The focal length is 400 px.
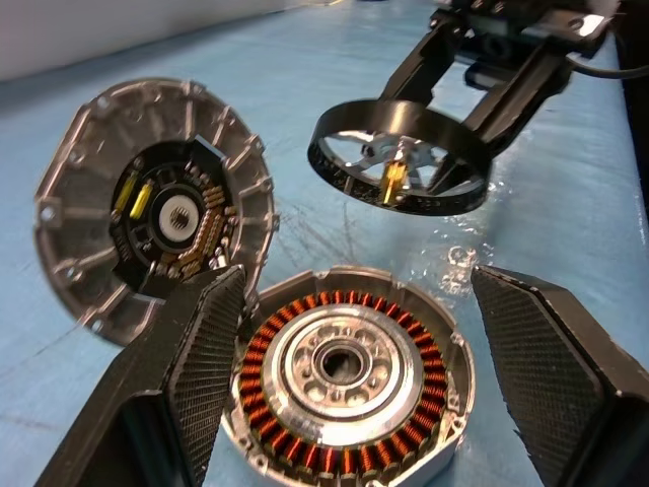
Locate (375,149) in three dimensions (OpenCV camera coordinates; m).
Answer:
(0.022, -0.041, 0.169)

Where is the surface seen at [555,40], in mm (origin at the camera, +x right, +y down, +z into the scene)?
(91, -81, 155)

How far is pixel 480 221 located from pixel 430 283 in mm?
70

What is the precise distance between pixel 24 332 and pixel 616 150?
0.43 meters

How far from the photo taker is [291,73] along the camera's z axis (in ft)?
1.60

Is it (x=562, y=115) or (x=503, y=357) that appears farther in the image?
(x=562, y=115)

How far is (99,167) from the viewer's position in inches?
4.32

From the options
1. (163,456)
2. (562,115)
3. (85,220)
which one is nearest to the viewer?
(163,456)

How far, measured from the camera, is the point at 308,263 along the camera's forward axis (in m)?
0.23

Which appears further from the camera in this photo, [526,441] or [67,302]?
[67,302]

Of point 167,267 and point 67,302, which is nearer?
point 67,302

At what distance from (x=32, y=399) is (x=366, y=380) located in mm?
142

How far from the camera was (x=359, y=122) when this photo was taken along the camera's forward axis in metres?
0.15

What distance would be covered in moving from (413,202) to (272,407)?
10.3 cm

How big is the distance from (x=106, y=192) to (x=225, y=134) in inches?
1.98

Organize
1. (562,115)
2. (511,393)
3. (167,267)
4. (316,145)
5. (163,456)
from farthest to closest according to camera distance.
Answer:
(562,115) > (316,145) > (167,267) > (511,393) > (163,456)

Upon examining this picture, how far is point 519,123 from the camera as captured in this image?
0.15 m

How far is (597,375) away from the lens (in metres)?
0.06

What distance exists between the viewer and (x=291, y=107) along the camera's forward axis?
1.323 ft

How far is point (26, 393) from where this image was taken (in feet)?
0.56

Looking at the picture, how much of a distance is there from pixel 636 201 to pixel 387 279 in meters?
0.22

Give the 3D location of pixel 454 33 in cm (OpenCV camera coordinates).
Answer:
(6.1, -10.0, 18.5)

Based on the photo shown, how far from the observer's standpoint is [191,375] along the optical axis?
6.9 cm
